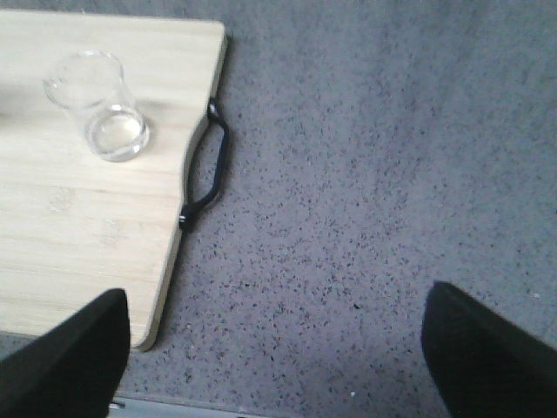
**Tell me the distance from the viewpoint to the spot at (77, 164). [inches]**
12.4 inches

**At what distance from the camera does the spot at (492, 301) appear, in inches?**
10.8 inches

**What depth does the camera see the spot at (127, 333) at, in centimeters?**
10.9 centimeters

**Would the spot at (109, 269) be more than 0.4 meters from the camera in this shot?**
no

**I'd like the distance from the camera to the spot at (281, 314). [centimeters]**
27.2 centimeters

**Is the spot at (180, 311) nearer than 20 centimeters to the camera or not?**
no

